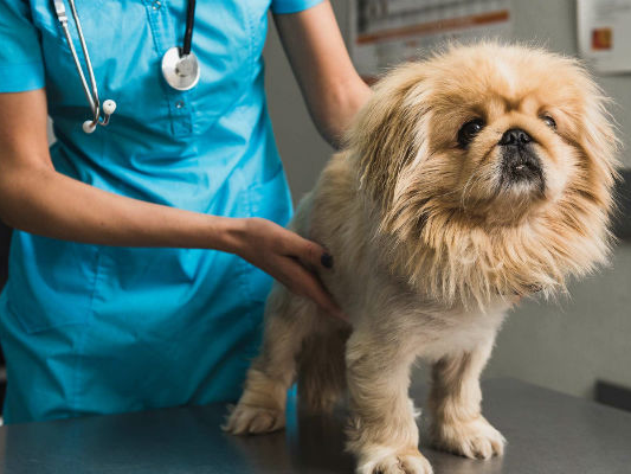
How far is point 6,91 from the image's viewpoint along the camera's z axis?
1.13 m

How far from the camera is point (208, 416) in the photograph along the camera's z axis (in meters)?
1.27

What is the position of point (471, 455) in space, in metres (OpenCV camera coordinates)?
(0.22, 0.31, 1.07)

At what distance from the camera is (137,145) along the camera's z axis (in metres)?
1.27

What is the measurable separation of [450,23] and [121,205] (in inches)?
65.1

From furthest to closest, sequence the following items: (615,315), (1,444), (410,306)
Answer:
(615,315) → (1,444) → (410,306)

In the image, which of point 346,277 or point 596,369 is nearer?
point 346,277

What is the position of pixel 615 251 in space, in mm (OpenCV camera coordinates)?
(794, 39, 1978)

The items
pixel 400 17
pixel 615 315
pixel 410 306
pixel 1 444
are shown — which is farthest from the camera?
pixel 400 17

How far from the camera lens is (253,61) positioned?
51.7 inches

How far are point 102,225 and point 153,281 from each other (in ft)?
0.70

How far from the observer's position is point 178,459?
3.56 feet

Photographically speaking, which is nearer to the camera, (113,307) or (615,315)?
(113,307)

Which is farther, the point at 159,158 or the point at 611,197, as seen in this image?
the point at 159,158

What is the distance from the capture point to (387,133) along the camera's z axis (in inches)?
36.8

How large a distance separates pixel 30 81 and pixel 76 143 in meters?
0.15

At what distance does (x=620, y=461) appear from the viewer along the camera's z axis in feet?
3.47

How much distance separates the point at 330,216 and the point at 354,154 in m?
0.17

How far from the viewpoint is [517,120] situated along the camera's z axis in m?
0.87

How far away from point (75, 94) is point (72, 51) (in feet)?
0.27

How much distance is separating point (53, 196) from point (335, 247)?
1.42ft

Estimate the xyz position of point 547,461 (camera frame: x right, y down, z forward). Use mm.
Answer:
(327, 316, 1053)

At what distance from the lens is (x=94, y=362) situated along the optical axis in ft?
4.38
